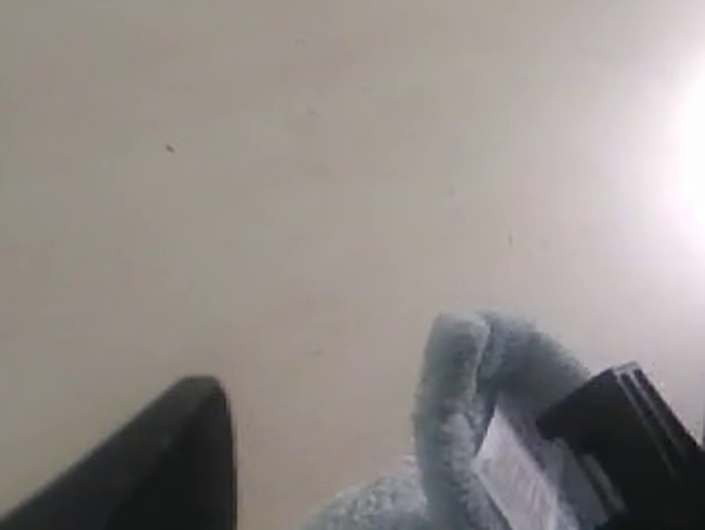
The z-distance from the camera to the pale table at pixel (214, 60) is 46.7 cm.
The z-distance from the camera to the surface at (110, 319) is 37.1 cm.
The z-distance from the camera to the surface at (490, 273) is 46.8 cm.
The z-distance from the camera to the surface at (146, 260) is 39.1 cm.
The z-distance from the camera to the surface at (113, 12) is 45.7 cm.
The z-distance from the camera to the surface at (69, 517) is 8.6 cm.
